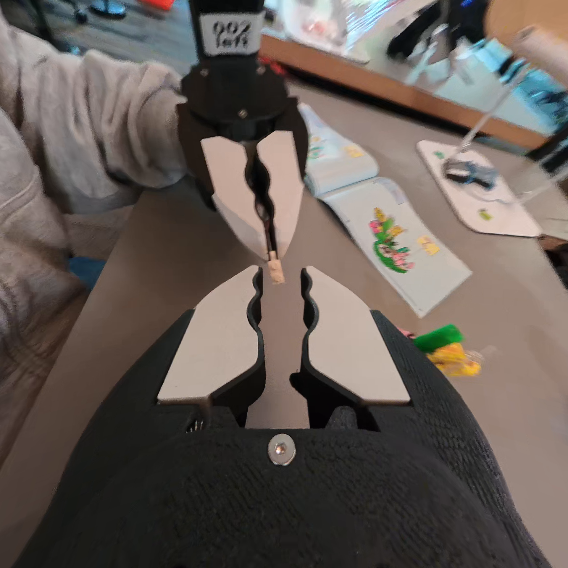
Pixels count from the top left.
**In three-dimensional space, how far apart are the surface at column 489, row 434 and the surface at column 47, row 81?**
488 mm.

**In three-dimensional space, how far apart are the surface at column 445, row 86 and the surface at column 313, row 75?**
300 mm.

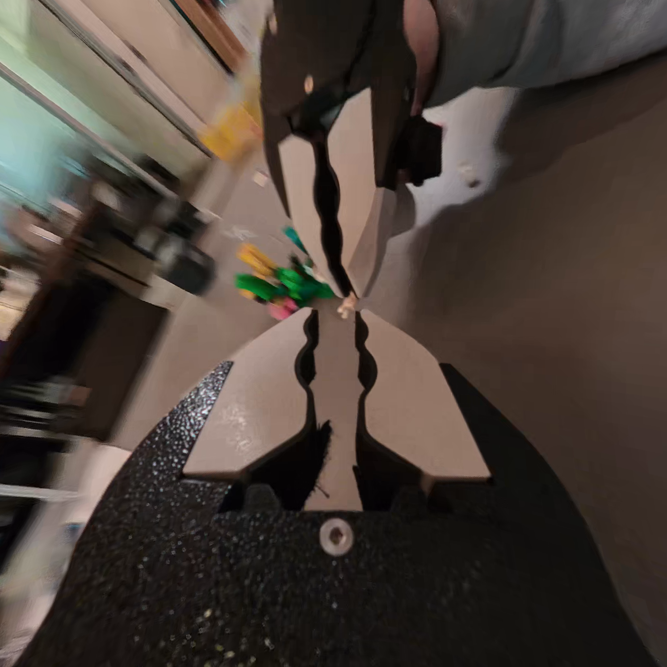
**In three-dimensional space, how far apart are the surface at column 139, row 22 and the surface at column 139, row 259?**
2745 mm.

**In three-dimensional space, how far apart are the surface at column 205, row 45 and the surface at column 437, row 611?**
5977 mm.

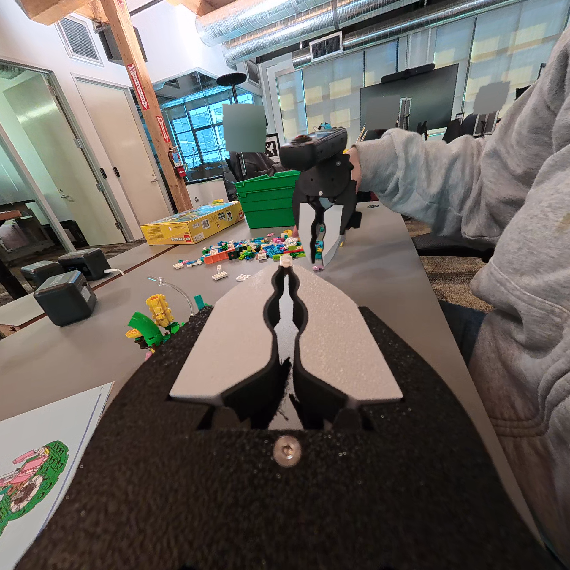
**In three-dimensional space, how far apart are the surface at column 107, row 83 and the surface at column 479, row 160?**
5529 mm.

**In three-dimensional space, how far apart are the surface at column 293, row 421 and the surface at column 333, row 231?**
251 mm.

